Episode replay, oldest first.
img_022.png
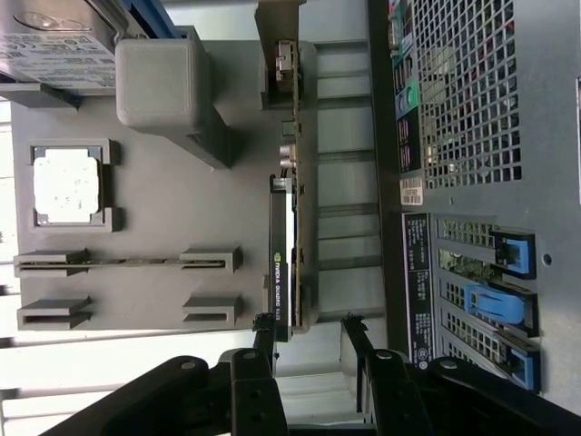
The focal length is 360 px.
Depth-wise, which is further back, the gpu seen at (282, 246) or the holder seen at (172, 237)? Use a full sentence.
As for the gpu seen at (282, 246) and the holder seen at (172, 237), the farther away is the holder.
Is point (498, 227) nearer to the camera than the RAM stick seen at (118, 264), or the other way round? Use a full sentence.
Looking at the RAM stick seen at (118, 264) and point (498, 227), the camera sits closer to point (498, 227).
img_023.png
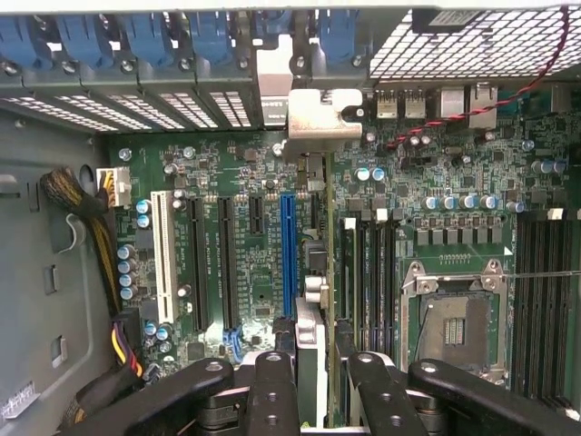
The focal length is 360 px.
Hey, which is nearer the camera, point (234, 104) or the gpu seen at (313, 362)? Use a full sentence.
From the camera's viewpoint, the closer of point (234, 104) and the gpu seen at (313, 362) is the gpu seen at (313, 362).
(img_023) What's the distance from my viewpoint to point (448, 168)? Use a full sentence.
Measured from the camera, point (448, 168) is 24.1 centimetres away.
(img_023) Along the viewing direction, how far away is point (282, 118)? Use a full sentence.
The range from the camera to point (282, 118) is 20.3 centimetres.
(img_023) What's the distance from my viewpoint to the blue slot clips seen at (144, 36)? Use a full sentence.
The distance between the lens and the blue slot clips seen at (144, 36) is 11.1 centimetres.
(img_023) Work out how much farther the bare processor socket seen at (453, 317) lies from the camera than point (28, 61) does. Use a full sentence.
The range offset of the bare processor socket seen at (453, 317) beyond point (28, 61) is 13.4 centimetres.
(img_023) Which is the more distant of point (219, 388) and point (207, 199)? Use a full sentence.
Of point (219, 388) and point (207, 199), the camera is farther from point (207, 199).
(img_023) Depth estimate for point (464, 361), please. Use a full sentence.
The estimated depth of point (464, 361) from the camera is 25.2 centimetres.
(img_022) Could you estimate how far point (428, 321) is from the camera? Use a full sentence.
The estimated depth of point (428, 321) from the camera is 25.4 centimetres.
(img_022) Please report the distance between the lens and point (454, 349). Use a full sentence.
From where the picture was taken, point (454, 349) is about 22.8 centimetres away.
